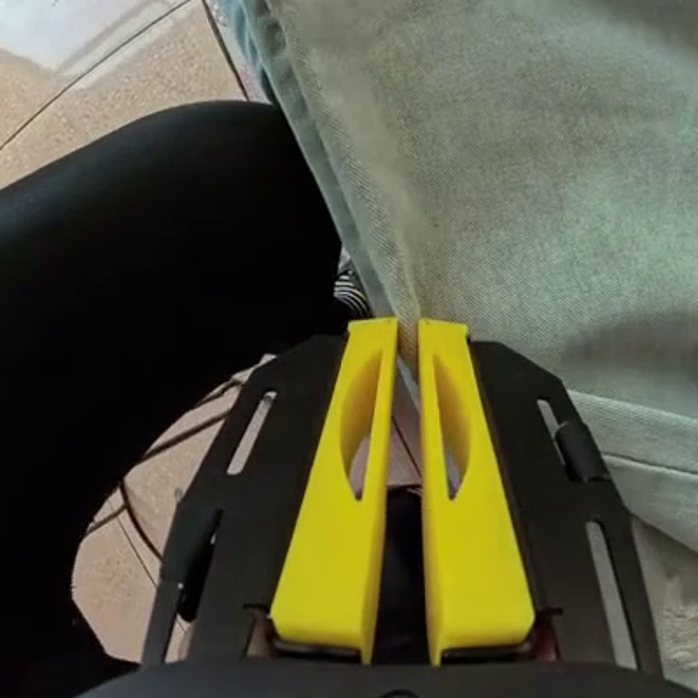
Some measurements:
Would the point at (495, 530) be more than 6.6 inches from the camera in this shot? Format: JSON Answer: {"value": false}
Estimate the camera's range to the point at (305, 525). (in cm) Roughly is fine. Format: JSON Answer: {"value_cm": 7}
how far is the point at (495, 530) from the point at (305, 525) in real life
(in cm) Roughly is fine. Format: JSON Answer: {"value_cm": 3}
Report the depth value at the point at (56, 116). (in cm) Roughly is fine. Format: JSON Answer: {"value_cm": 83}
